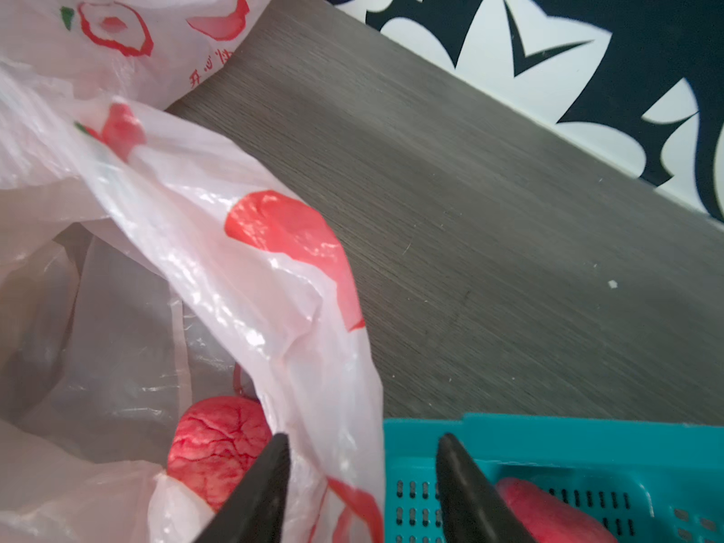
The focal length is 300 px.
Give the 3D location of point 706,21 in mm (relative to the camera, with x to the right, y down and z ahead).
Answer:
(242, -163, 204)

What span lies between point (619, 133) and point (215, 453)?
1.349 ft

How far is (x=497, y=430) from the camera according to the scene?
130mm

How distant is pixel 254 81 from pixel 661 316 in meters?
0.432

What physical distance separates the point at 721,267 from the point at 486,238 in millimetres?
214

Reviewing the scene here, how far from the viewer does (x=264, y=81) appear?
1.053 feet

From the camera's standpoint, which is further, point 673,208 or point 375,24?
point 375,24

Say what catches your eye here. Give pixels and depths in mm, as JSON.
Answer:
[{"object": "red apple", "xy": [556, 512], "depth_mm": 165}, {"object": "teal basket", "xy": [561, 432], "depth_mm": 129}]

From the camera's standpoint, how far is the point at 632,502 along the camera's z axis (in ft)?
0.658

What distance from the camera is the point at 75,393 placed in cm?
22.9

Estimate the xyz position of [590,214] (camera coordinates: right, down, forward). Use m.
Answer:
(0.215, -0.050, 0.277)

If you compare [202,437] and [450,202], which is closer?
[202,437]

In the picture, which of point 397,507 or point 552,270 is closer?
point 397,507

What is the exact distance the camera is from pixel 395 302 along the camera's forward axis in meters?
0.252

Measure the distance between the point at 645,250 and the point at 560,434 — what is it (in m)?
0.236

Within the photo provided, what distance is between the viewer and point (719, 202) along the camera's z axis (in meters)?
0.275

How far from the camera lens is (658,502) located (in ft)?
0.650

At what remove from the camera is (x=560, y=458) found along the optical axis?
0.126m
